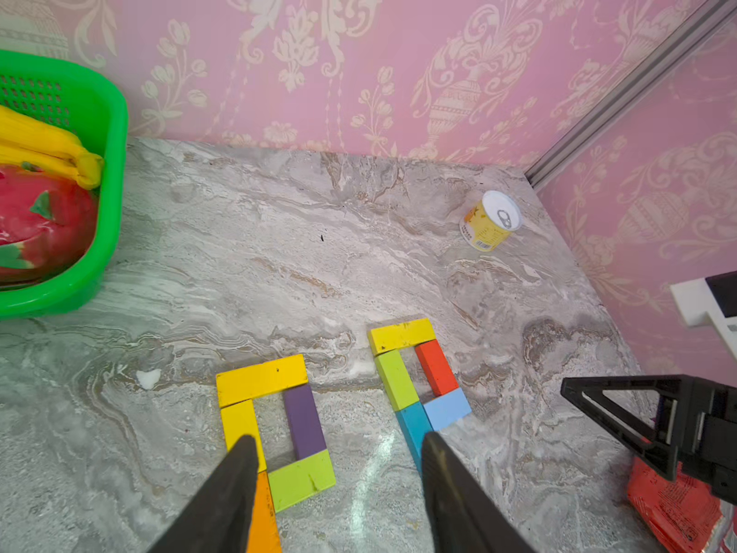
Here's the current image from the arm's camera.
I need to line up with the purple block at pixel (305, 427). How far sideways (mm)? Left: 34 millimeters.
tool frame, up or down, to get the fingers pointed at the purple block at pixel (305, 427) Down.
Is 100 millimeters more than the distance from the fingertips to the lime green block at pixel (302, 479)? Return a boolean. False
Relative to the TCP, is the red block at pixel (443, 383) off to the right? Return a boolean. True
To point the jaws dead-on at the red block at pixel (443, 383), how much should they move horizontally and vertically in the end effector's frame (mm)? Right: 127 millimeters and down: 197 millimeters.
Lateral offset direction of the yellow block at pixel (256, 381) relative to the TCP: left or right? Left.
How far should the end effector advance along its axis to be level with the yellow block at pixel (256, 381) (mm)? 172 millimeters.
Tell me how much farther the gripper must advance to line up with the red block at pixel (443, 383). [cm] 21.9 centimeters.
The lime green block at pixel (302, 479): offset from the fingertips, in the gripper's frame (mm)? Left: 35 millimeters, down: 203 millimeters and forward: 114 millimeters.
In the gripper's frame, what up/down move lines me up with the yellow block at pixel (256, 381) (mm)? Down: 147 millimeters.
